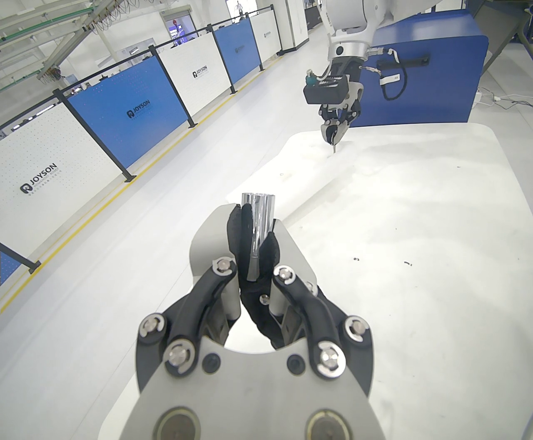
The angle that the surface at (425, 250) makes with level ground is 0°.
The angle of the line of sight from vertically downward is 46°.
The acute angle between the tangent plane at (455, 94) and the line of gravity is 2°.
